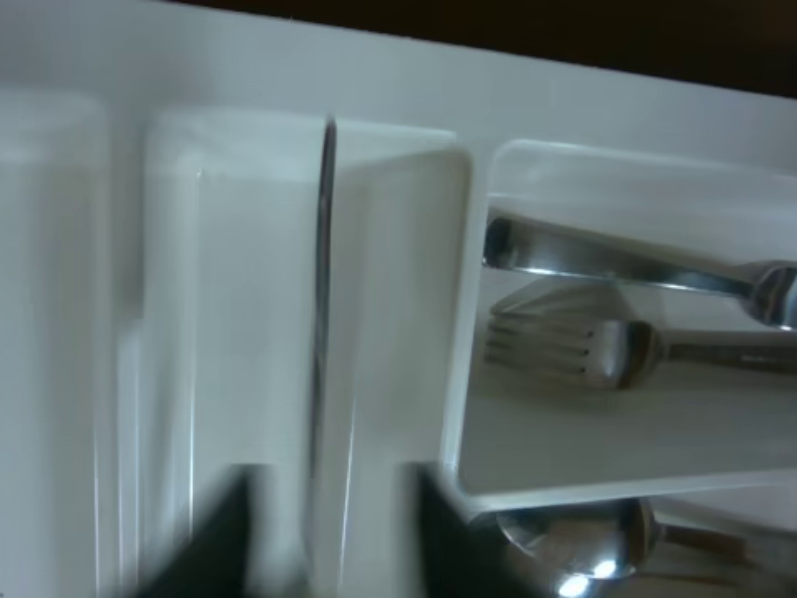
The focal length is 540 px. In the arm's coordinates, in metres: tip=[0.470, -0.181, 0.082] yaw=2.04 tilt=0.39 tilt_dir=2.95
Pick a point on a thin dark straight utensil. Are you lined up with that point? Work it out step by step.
Thin dark straight utensil: pixel (324, 299)
Going straight down, the gripper lands at: (271, 360)
Error right in the picture ≈ 0.018 m
Error up in the picture ≈ 0.020 m
Picture right, in the arm's axes = (cos(yaw), sin(yaw)) = (cos(2.04), sin(2.04)) = (-0.452, 0.892)
Picture up, in the arm's axes = (-sin(yaw), cos(yaw)) = (-0.892, -0.452)
Move = error right · picture right + error up · picture up = 0.018 · (-0.452, 0.892) + 0.020 · (-0.892, -0.452) = (-0.026, 0.007) m
Target = tip + move = (0.470, -0.181) + (-0.026, 0.007) = (0.444, -0.174) m
Distance to move = √((-0.026)² + 0.007²) = 0.027 m
Lined up (within 0.02 m)? 0.027 ≥ 0.02, so no
